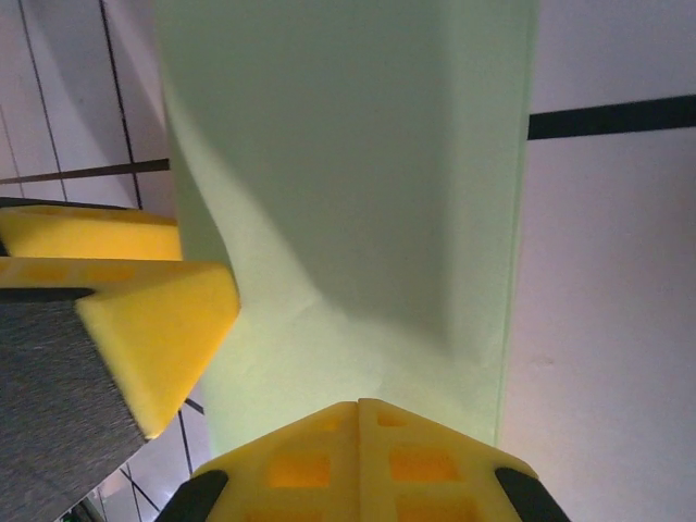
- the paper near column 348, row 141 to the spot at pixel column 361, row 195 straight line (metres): 0.01
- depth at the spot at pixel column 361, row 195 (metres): 0.09
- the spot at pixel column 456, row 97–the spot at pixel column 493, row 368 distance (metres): 0.05
